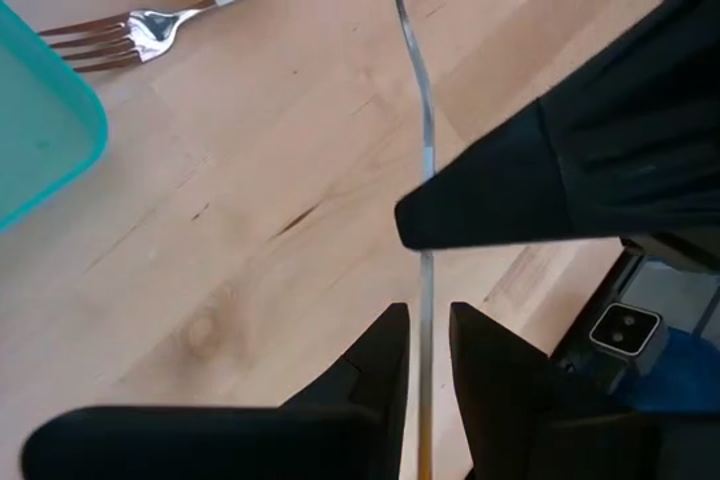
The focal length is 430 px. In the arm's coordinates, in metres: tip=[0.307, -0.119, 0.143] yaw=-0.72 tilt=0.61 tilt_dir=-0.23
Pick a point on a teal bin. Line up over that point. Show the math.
Teal bin: at (10, 134)
Spot straight below the gripper: (262, 262)
Offset right in the image ≈ -0.105 m
Offset up in the image ≈ 0.062 m
Image right, in the arm's axes = (cos(yaw), sin(yaw)) = (cos(-0.72), sin(-0.72)) = (0.752, -0.659)
Image up, in the arm's axes = (-sin(yaw), cos(yaw)) = (0.659, 0.752)
Move = offset right · image right + offset up · image up = -0.105 · (0.752, -0.659) + 0.062 · (0.659, 0.752) = (-0.038, 0.116) m
Target = tip + move = (0.307, -0.119) + (-0.038, 0.116) = (0.269, -0.003) m
Distance to move = √((-0.038)² + 0.116²) = 0.122 m
Lined up before moving (within 0.02 m)? 0.122 ≥ 0.02, so no
